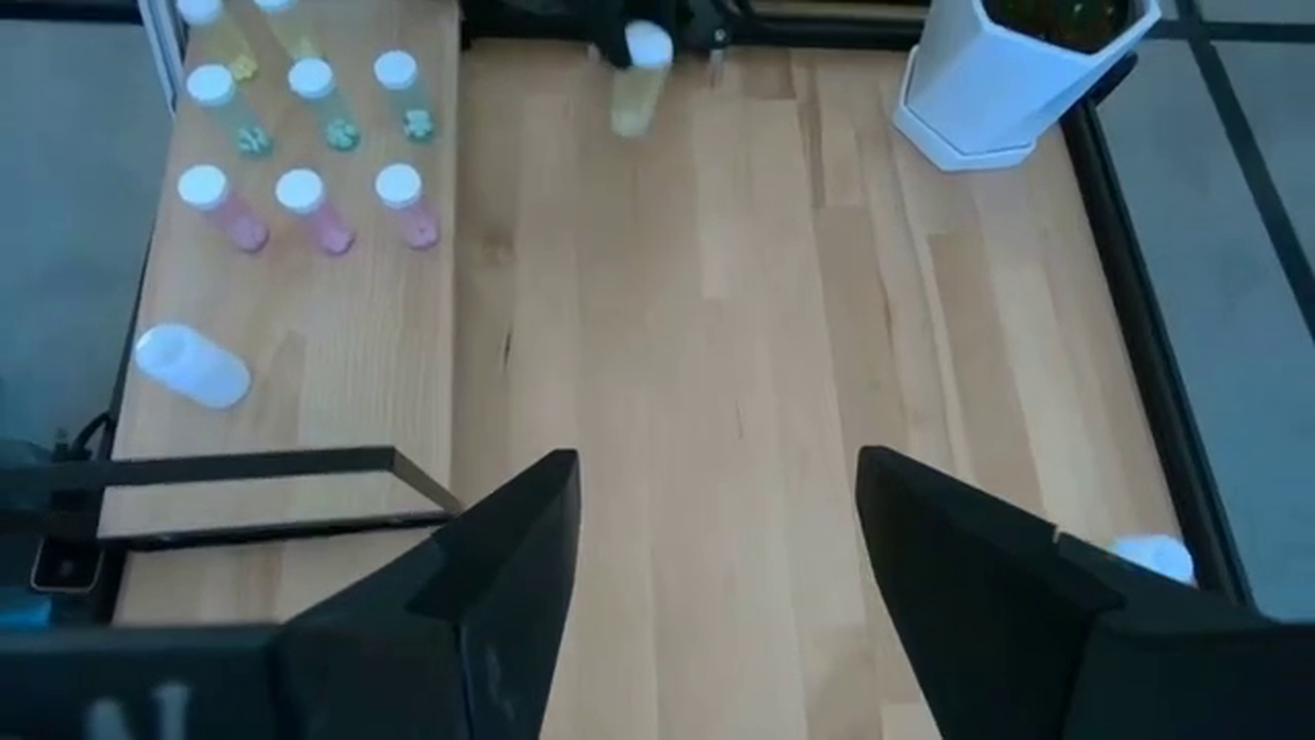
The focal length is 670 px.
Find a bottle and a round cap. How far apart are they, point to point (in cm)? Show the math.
Bottle: at (179, 358), depth ≈ 35.3 cm
Round cap: at (298, 192), depth ≈ 38.8 cm
Gap across the image ≈ 10.9 cm
Depth gap = 38.8 − 35.3 = 3.5 cm
Distance = √(gap across the image² + depth gap²) = √(10.9² + 3.5²) = 11.4 cm
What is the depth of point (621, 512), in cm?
44.8
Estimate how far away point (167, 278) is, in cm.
42.6
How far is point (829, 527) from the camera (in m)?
0.46
